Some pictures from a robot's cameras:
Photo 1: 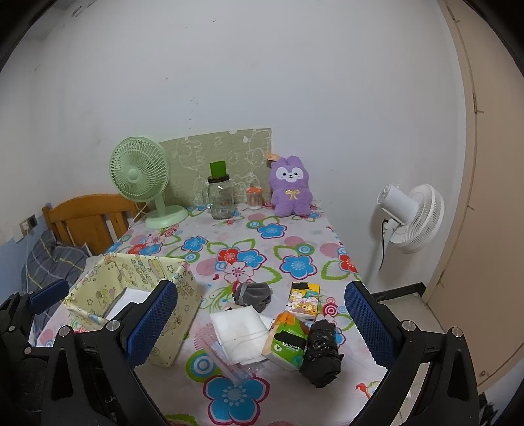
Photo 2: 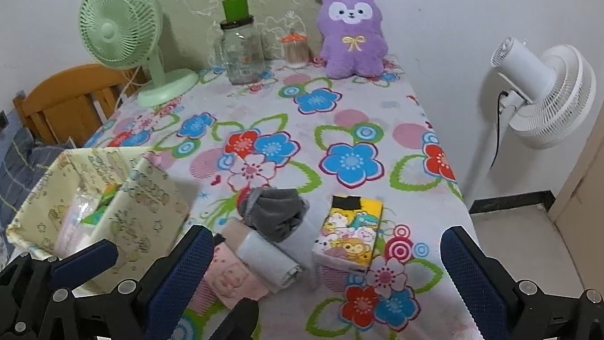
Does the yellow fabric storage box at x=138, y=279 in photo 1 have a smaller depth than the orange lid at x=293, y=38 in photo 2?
yes
